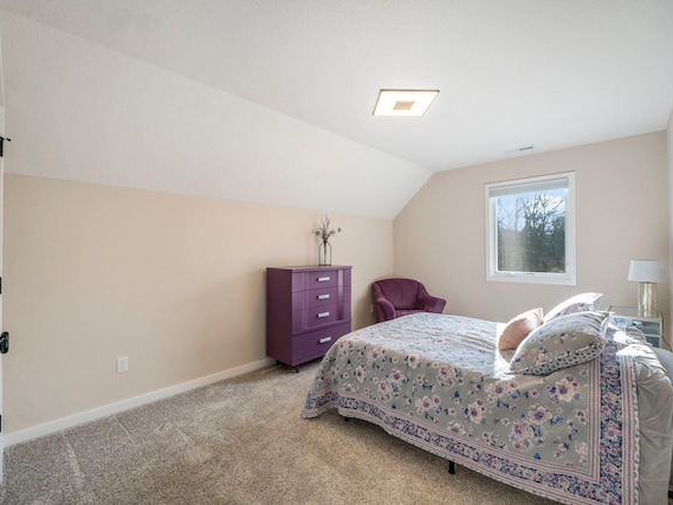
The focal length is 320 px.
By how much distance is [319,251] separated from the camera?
418 cm

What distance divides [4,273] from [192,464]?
176cm

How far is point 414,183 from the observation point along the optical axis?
4701 mm

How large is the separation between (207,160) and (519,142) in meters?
3.19

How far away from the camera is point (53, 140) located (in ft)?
6.93

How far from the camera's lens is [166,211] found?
281cm

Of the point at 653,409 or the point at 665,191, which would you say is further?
the point at 665,191

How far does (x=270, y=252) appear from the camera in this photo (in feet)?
11.9

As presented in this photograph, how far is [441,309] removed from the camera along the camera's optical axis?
14.0 ft

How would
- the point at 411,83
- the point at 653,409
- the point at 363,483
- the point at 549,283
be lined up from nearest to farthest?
1. the point at 653,409
2. the point at 363,483
3. the point at 411,83
4. the point at 549,283

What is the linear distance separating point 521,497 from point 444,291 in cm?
313

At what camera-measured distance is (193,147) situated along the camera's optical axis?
8.62 ft

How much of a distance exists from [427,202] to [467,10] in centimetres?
335

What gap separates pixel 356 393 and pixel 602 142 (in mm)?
3661

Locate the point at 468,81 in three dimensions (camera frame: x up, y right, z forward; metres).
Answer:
(1.19, 0.92, 2.19)

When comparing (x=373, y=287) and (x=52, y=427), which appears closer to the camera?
(x=52, y=427)

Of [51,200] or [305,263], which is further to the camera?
[305,263]

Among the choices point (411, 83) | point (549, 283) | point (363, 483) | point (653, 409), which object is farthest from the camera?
point (549, 283)

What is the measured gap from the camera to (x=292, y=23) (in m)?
1.65

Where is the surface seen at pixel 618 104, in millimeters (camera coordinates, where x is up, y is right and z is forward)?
(1199, 2282, 2564)

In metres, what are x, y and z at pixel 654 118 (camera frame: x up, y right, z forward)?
(1.20, 2.85, 2.84)

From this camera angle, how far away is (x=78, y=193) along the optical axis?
2368mm

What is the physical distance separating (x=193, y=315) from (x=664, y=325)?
456cm
